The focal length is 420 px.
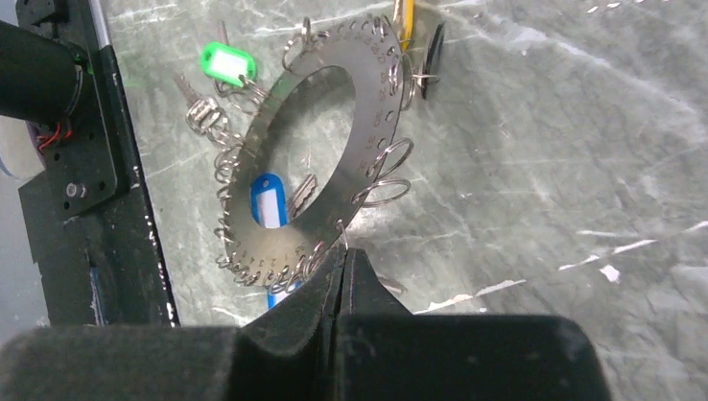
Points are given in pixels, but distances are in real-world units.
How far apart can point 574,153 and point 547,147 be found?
12 mm

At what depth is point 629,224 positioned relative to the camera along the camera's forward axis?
7.27 inches

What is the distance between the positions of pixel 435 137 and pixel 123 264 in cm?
23.9

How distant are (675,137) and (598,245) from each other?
58 millimetres

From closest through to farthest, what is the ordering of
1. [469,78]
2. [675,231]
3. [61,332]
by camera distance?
[61,332] < [675,231] < [469,78]

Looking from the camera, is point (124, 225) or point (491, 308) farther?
point (124, 225)

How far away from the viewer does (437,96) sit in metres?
0.223

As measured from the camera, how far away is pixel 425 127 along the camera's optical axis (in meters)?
0.224

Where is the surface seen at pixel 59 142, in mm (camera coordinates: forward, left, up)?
(320, 224, 44)

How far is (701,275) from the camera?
173 mm

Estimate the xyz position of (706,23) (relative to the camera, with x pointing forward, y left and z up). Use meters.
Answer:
(0.178, -0.155, 0.078)

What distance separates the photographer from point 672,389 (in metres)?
0.174

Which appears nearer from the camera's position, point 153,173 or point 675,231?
point 675,231

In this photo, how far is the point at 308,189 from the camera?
0.817 feet

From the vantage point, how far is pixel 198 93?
0.942 ft

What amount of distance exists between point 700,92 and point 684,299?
91 millimetres

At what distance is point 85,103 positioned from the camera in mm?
313

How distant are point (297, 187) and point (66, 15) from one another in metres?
0.249

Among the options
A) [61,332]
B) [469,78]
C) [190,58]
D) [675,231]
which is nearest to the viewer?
[61,332]

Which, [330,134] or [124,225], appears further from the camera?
[124,225]

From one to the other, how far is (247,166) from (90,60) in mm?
170

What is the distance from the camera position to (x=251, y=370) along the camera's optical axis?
0.038 meters

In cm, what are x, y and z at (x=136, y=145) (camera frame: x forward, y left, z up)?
(31.0, 16.0, 4.1)
